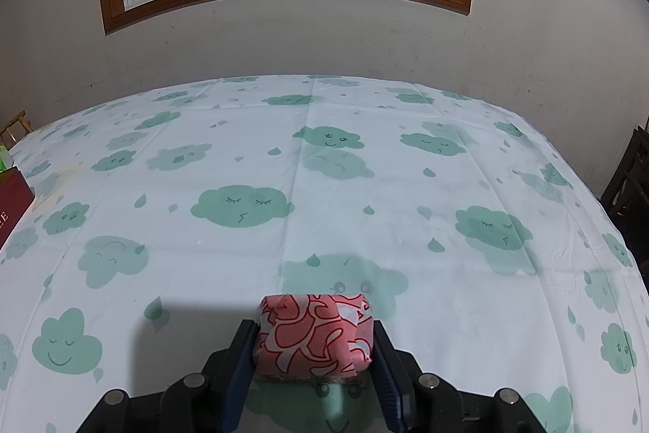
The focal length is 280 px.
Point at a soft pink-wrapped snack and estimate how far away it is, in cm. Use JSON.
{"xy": [314, 335], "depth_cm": 10.0}
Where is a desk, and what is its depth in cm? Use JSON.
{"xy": [269, 166], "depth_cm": 21.6}
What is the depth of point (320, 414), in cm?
10.3
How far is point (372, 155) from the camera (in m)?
0.229
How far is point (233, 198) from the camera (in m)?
0.191
